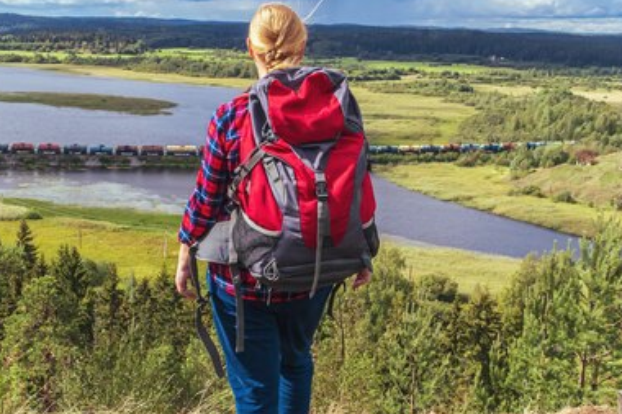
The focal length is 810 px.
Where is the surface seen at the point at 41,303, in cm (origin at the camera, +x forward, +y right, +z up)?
(1920, -651, -234)

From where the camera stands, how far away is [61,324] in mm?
18396

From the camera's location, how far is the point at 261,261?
3.31m

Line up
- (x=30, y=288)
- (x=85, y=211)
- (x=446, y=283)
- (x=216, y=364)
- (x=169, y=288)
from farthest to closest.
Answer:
(x=85, y=211) > (x=446, y=283) > (x=169, y=288) > (x=30, y=288) > (x=216, y=364)

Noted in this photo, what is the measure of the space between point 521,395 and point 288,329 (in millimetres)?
18545

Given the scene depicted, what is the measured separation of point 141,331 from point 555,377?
40.3 feet

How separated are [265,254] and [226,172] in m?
0.40

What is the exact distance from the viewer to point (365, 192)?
11.6ft

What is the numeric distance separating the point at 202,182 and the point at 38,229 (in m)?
54.5

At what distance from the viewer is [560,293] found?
665 inches

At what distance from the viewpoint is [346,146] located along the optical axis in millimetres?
3412

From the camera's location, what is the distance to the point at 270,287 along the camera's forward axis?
339 cm

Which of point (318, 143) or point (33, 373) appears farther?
point (33, 373)

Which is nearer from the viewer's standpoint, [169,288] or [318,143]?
[318,143]

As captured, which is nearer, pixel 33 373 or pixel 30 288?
pixel 33 373

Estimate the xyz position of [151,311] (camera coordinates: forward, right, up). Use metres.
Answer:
(33.98, -6.77, -4.44)

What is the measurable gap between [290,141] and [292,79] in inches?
10.9

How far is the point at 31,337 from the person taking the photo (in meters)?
18.2

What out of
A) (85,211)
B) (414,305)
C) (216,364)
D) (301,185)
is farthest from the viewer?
(85,211)

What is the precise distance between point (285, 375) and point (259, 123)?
138 centimetres

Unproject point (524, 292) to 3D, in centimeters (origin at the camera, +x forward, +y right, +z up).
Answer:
(4047, 1040, -415)

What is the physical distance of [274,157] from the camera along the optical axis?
130 inches

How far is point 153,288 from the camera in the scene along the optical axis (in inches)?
1483
